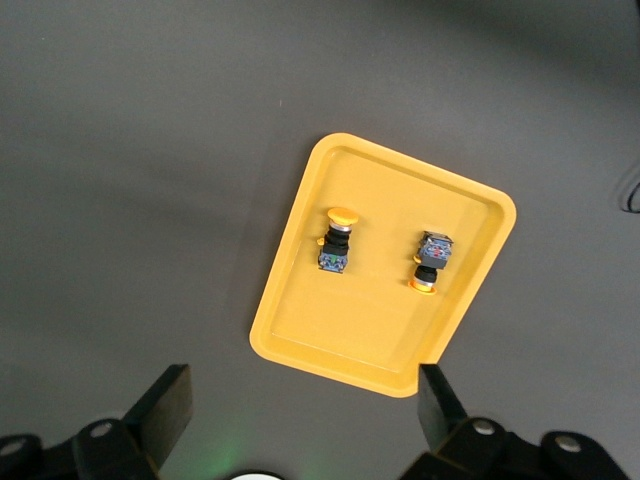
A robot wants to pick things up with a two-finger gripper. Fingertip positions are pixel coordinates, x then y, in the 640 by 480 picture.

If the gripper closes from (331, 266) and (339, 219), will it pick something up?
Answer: No

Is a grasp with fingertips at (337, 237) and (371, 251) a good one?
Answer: No

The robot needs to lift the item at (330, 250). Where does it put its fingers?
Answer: [[321, 207], [351, 265]]

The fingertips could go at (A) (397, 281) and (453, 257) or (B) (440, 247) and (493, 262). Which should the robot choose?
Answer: A

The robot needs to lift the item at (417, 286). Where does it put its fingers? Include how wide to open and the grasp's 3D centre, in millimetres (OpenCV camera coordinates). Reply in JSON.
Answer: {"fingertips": [[400, 272], [457, 234]], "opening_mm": 90, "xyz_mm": [140, 16, 515]}

